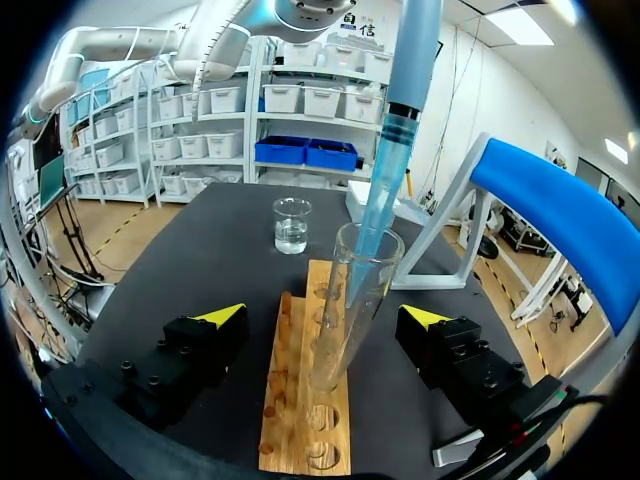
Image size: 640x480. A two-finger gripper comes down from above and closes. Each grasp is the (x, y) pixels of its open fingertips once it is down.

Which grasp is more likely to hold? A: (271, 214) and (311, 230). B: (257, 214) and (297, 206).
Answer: A

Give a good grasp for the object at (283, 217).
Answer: [[267, 220], [315, 222]]

